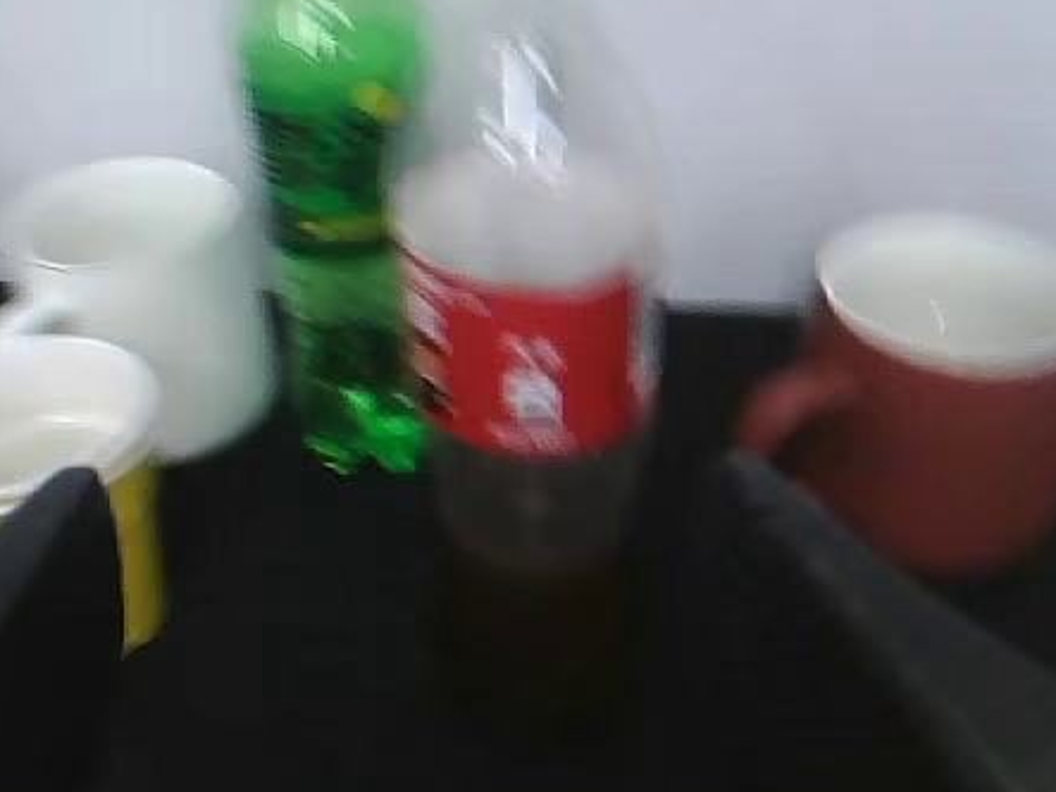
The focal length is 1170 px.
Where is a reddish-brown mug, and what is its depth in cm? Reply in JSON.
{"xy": [930, 409], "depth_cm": 37.4}
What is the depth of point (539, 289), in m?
0.293
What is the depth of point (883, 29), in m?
0.488
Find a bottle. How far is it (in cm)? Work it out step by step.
Pixel: (332, 51)
Endpoints: (256, 127), (401, 127)
Span in the image = 401 - 256 = 145 px
True span ~ 4.7 cm
Depth = focal length * true span / span in the image = 1170 * 4.7 / 145 = 37.9 cm
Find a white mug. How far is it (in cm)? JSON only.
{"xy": [172, 258], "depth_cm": 43.8}
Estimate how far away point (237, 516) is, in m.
0.468
